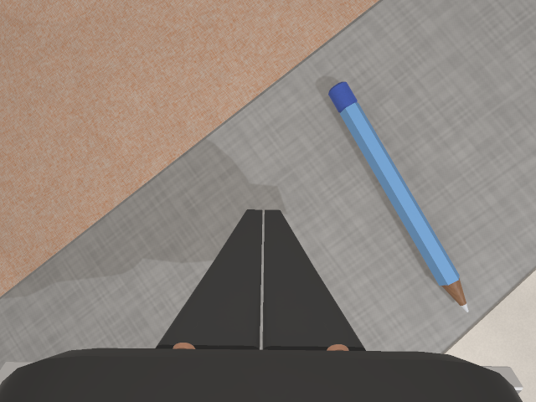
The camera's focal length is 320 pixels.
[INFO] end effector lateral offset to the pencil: 0.064 m to the right
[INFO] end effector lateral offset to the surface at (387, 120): 0.063 m to the right
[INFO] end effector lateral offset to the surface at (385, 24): 0.062 m to the right
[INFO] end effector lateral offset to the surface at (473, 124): 0.103 m to the right
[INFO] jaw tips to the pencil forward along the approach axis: 0.013 m
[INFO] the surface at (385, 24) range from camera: 0.166 m
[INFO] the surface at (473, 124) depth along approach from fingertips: 0.037 m
